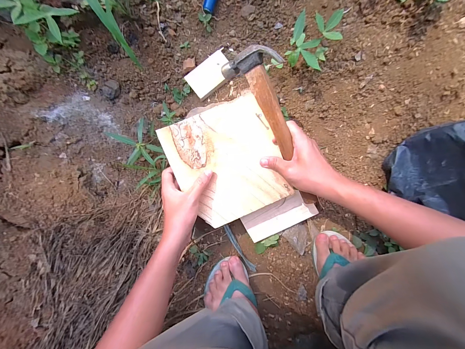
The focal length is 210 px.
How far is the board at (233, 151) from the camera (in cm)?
39.4
